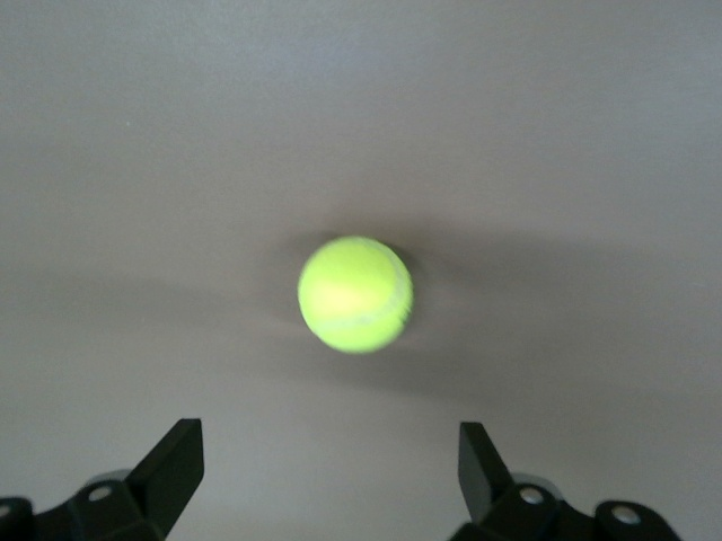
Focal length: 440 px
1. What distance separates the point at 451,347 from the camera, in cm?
~21.3 centimeters.
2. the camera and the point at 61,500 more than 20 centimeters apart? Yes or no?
Yes.
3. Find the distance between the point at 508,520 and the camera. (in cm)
~9.5 centimeters.
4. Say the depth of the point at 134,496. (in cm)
~11.1 centimeters.
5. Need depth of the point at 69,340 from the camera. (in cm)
~24.6 centimeters.
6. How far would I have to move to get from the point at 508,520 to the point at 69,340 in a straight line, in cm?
~25.0 centimeters.
